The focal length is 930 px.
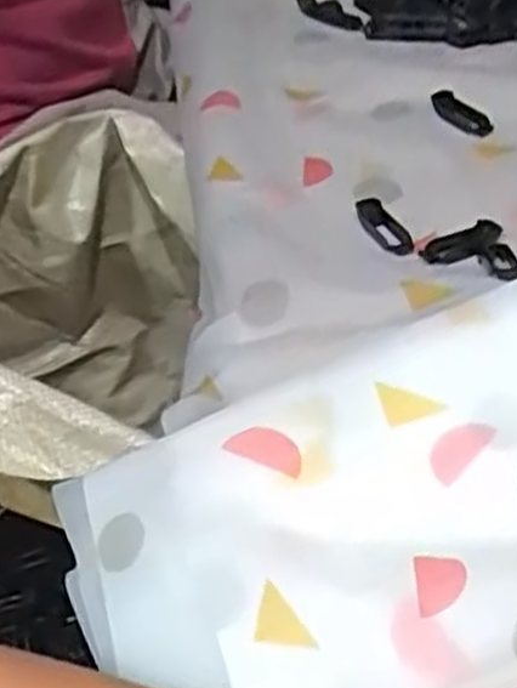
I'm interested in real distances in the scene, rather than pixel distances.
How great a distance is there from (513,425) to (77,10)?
0.629m

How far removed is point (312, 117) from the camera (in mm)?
705

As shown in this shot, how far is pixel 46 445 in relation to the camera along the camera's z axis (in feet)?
2.150

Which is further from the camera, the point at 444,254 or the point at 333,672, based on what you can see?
the point at 444,254

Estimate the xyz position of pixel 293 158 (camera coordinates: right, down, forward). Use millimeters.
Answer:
(25, -129, 671)

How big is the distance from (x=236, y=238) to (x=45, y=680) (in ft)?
1.241

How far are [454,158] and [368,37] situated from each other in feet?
0.627

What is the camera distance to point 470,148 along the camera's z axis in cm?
65.9

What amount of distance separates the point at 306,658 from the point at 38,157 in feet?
1.813

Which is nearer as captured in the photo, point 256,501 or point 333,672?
point 333,672

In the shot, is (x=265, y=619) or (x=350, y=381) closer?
(x=265, y=619)

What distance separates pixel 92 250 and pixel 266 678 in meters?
0.566

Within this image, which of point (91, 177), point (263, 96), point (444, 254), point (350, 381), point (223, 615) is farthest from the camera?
point (91, 177)

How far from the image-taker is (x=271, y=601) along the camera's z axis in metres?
0.379

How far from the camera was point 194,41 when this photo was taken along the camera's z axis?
2.636 feet

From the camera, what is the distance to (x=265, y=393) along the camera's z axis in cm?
47.6

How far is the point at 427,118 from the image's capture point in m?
0.696

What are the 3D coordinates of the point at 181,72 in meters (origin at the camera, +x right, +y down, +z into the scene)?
(-0.062, -0.220, 0.792)

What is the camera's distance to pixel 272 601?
37.8cm

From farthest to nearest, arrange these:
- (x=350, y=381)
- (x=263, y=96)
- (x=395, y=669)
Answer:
1. (x=263, y=96)
2. (x=350, y=381)
3. (x=395, y=669)

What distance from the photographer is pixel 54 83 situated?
34.47 inches

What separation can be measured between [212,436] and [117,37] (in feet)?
1.917

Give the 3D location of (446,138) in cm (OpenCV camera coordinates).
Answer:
(13.4, -14.5, 67.5)
